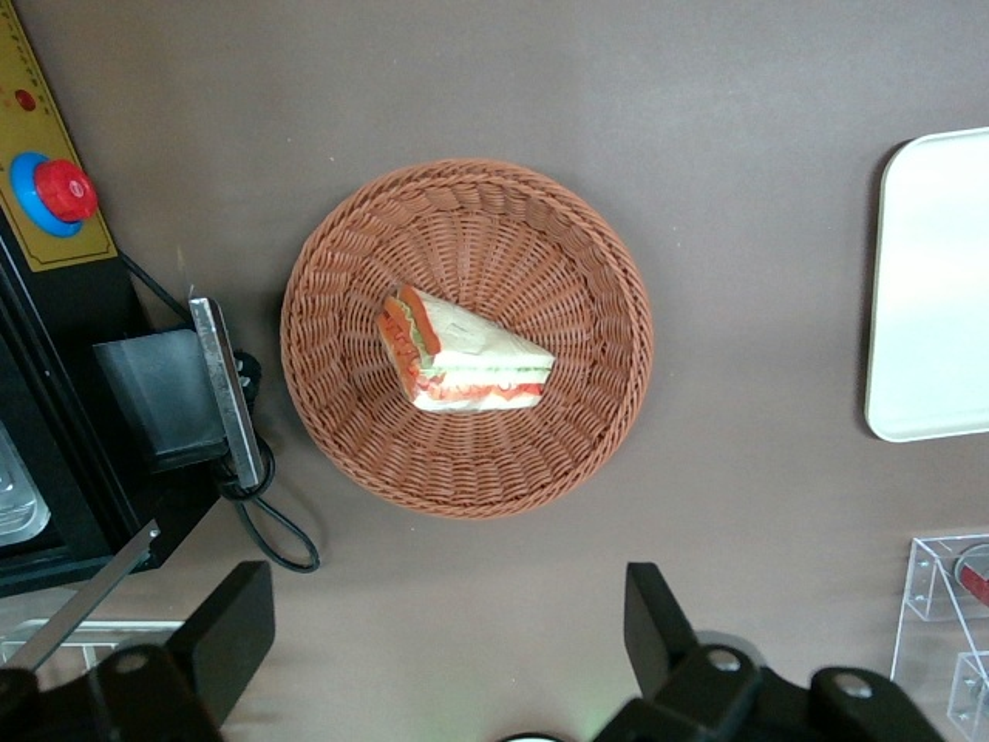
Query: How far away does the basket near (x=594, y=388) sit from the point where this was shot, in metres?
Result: 0.520 m.
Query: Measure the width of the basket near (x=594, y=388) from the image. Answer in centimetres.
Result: 29.3 cm.
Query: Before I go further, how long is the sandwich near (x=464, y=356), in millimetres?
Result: 141 mm.
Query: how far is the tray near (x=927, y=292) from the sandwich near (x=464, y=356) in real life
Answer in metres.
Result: 0.411 m.
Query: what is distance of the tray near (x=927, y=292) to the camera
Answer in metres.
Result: 0.512 m.
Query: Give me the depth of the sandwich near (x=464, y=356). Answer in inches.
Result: 16.1 in.
